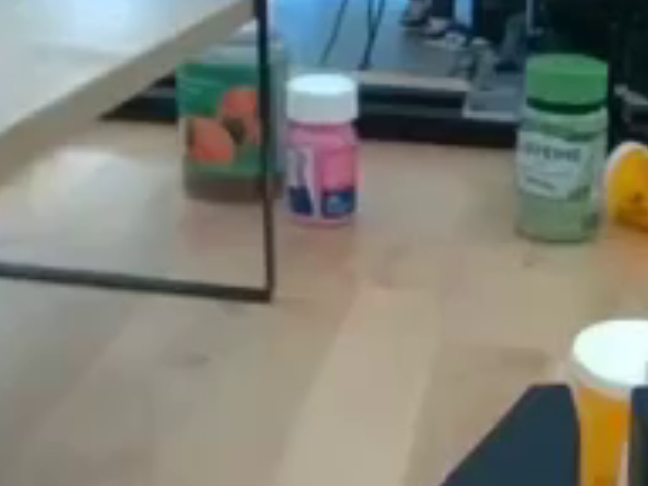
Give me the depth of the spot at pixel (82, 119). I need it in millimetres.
338
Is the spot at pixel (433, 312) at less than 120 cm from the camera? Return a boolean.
True
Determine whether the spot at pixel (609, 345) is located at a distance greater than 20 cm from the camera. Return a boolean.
True
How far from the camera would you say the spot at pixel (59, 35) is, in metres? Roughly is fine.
0.39
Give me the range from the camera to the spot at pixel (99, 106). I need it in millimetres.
348
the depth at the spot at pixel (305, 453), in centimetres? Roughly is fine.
41
